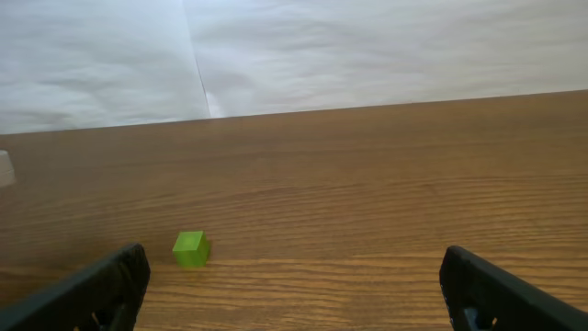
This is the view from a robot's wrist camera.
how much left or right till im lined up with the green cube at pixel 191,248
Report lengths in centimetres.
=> left by 11.4 centimetres
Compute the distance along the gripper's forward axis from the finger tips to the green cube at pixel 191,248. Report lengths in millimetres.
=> about 134 millimetres
